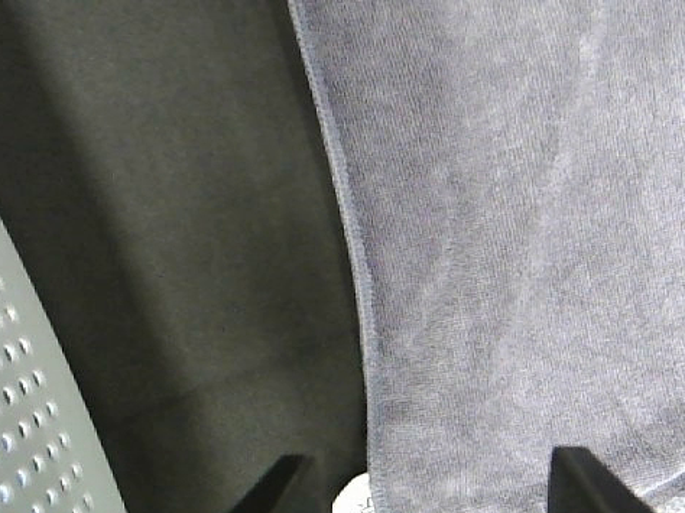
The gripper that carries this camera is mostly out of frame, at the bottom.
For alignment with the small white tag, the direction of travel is left.
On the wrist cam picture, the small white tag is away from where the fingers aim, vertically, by 0.089 meters down.
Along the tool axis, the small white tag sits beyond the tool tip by 0.121 meters.
